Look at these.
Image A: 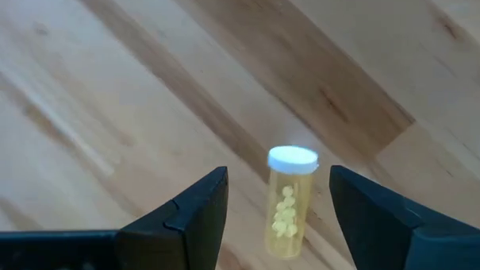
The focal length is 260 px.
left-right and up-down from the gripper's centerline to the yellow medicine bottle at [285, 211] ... 0.6 cm right and 4.7 cm down.
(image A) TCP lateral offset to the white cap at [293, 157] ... 0.9 cm right.
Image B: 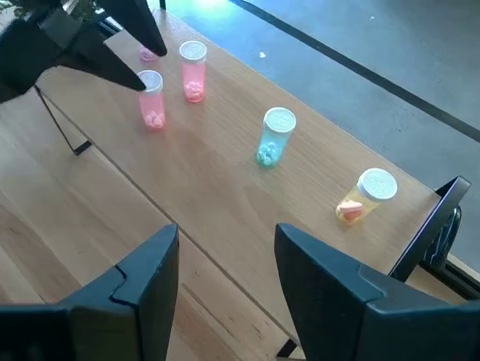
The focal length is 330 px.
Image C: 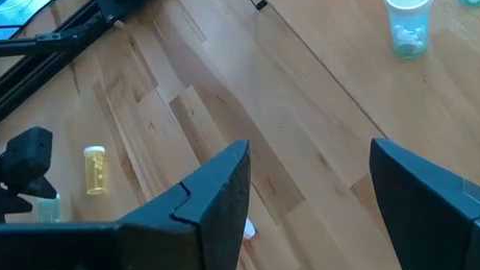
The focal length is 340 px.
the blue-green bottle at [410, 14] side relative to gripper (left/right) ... Right.
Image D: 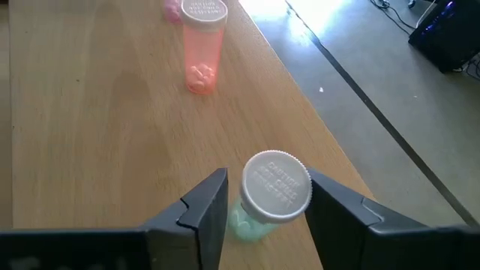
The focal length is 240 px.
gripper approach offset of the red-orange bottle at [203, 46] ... 6.1 cm.
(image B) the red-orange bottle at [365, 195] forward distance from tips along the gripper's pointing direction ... 13.2 cm.
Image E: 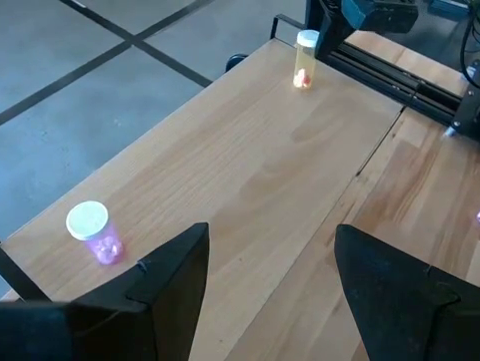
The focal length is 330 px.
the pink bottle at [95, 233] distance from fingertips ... 15.0 cm.
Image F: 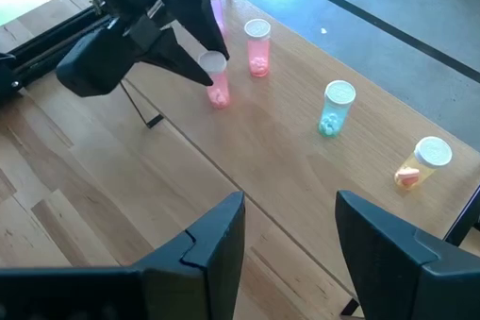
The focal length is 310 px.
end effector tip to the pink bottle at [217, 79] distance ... 22.8 cm.
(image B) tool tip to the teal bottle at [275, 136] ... 18.4 cm.
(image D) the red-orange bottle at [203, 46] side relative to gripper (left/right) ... Left.
